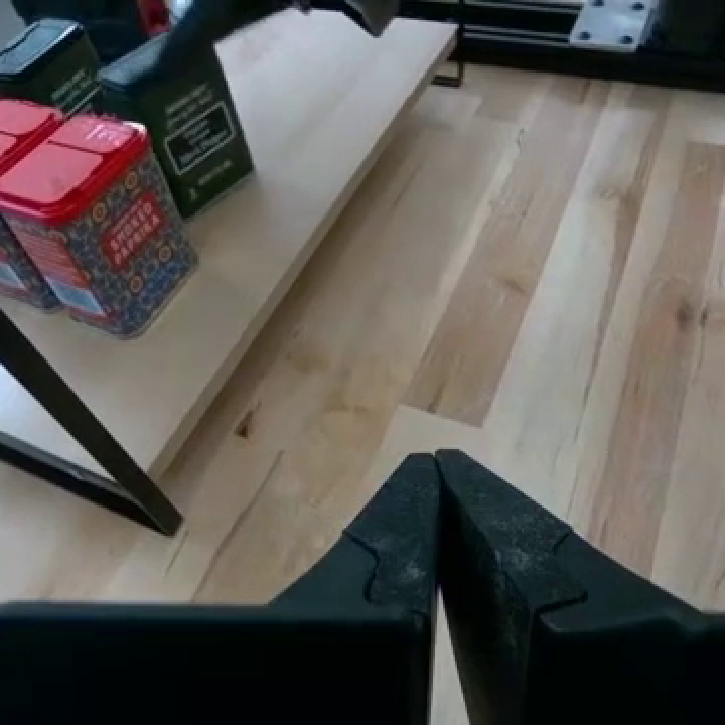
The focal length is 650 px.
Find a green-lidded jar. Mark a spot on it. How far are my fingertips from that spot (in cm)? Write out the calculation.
Where the fingertips would meet: at (427, 482), depth ≈ 11.0 cm
Green-lidded jar: at (176, 101), depth ≈ 33.0 cm
Forward = object depth - fingertip depth = 33.0 - 11.0 = 22.0 cm
Right of the fingertips ≈ -10.7 cm
Down from the fingertips ≈ -15.5 cm
Total distance = √(forward² + right² + down²) = √(22.0² + (-10.7)² + (-15.5)²) = 29.0 cm
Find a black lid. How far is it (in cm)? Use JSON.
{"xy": [51, 33], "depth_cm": 35.1}
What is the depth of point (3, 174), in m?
0.285
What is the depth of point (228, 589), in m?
0.289
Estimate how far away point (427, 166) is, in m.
0.453
